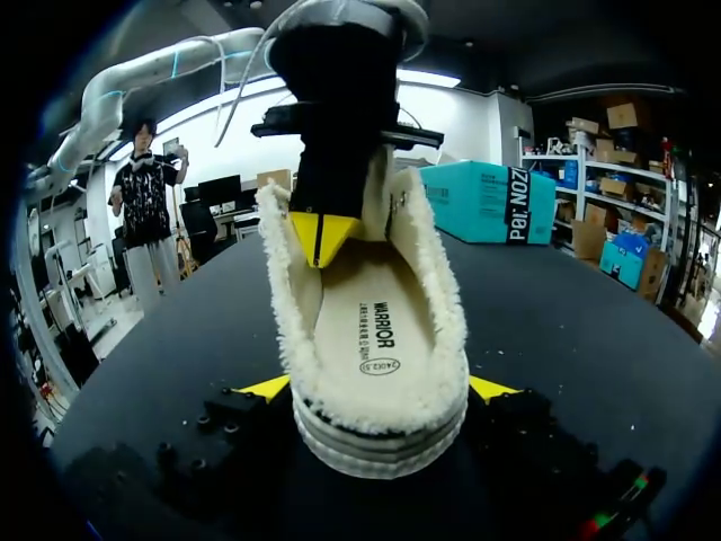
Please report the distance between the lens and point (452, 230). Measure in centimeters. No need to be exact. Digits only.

43

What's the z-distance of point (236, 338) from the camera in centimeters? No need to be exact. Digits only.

16

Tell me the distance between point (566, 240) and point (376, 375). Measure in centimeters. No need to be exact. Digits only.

327

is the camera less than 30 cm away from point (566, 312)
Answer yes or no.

Yes.

